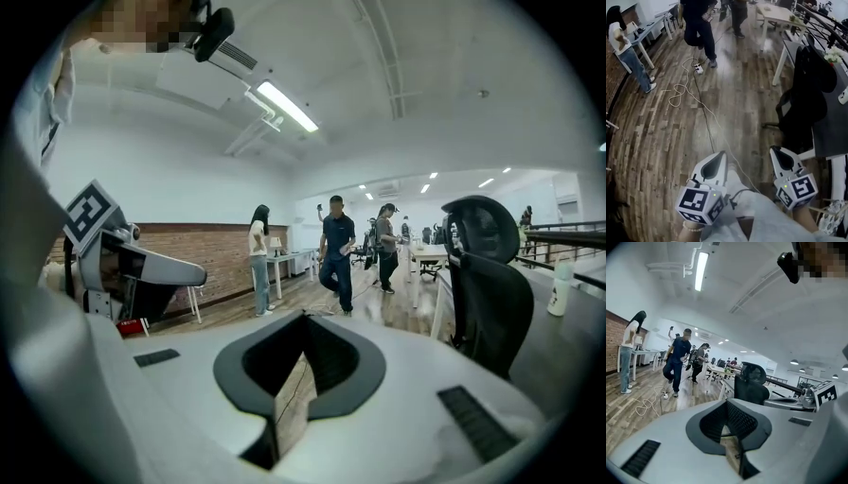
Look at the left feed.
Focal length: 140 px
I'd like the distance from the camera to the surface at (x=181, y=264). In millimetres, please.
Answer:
I'd say 129 millimetres.
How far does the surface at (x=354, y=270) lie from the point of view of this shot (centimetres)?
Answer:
Roughly 378.6 centimetres.
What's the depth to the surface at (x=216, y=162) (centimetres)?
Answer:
214.5 centimetres from the camera.
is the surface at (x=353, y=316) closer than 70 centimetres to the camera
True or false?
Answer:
False.
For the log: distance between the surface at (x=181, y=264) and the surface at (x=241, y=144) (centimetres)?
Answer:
It's about 282.5 centimetres.
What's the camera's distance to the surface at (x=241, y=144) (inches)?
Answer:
The surface at (x=241, y=144) sits about 84.8 inches away.
